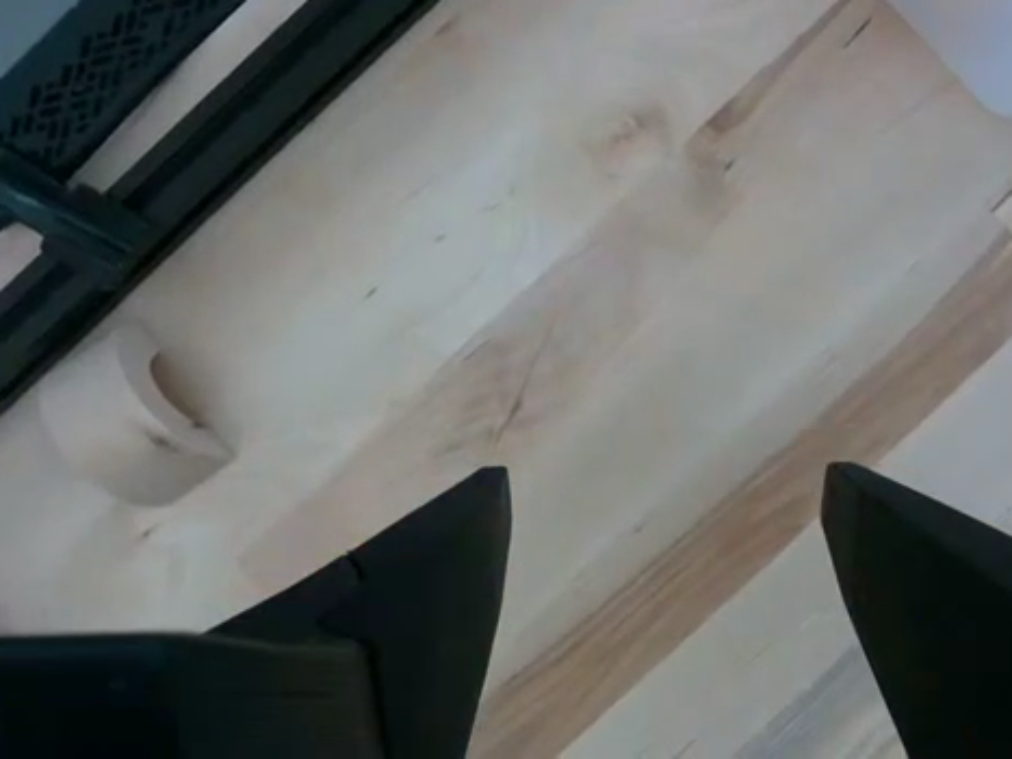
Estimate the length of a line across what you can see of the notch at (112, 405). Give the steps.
Physical span ≈ 5.7 cm
Endpoints: (76, 354), (179, 497)
Span in the image = sqrt((179 - 76)^2 + (497 - 354)^2) = 176 px
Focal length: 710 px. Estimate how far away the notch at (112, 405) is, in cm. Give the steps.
Distance = focal length * physical span / span in the image = 710 * 5.7 / 176 = 23.0 cm
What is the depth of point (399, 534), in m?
0.08
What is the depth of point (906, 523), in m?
0.08
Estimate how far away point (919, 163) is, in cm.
25.1
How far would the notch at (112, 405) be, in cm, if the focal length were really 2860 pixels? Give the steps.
Distance = focal length * physical span / span in the image = 2860 * 5.7 / 176 = 92.6 cm
